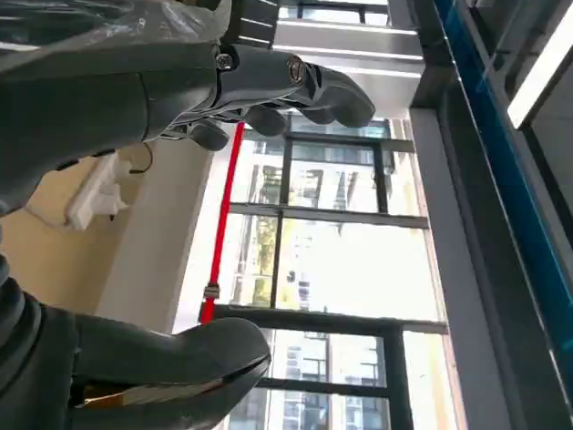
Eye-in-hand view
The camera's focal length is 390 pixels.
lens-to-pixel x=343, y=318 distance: 13.4 feet
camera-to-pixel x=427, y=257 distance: 14.9 feet
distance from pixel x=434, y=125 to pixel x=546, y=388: 10.4 feet
